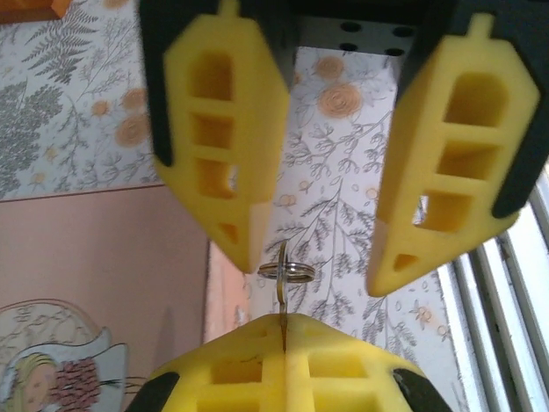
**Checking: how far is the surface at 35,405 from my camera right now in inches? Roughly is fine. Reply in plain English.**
7 inches, roughly.

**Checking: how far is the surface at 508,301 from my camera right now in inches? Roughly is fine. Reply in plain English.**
9 inches, roughly.

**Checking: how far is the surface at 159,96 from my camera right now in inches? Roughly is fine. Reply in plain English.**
3 inches, roughly.

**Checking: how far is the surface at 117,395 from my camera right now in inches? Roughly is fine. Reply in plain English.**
6 inches, roughly.

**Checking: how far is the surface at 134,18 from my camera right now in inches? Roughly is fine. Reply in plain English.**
16 inches, roughly.

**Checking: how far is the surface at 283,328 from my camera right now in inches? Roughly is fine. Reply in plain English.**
3 inches, roughly.

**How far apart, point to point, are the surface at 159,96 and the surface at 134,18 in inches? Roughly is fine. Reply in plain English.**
It comes to 16 inches.

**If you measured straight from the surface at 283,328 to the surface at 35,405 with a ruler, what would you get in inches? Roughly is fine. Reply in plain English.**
Somewhere around 6 inches.

